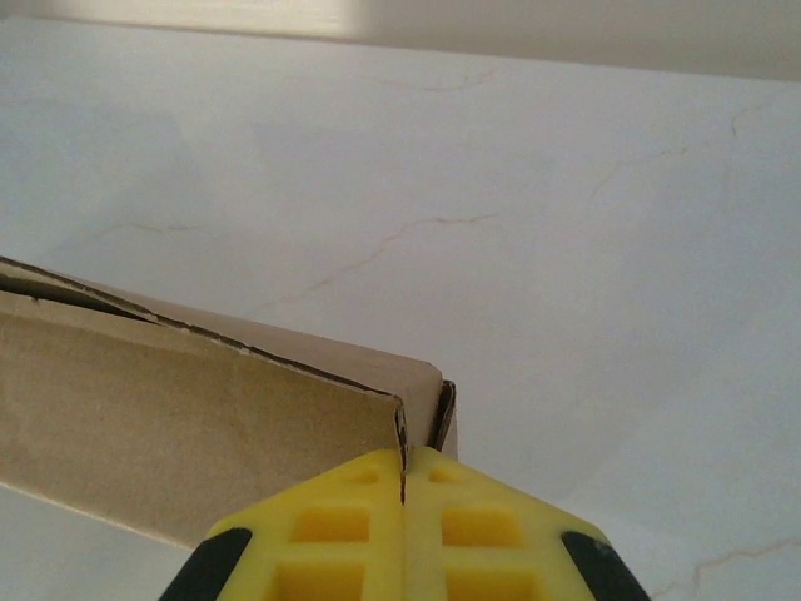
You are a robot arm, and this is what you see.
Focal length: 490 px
Input: Measure the gap from the fingertips to the paper box at 189,420. [centimeters] Answer in JSON.
Output: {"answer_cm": 6.2}
